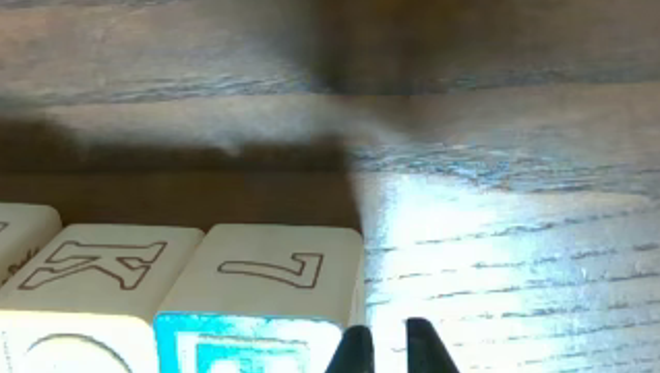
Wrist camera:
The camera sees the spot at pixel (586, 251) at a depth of thirteen centimetres.
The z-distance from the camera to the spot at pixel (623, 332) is thirteen centimetres.
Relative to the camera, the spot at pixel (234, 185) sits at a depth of thirteen centimetres.
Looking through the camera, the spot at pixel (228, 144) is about thirteen centimetres away.
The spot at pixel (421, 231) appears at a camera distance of thirteen centimetres.
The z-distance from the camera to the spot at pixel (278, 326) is ten centimetres.
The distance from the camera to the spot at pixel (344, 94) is twelve centimetres.
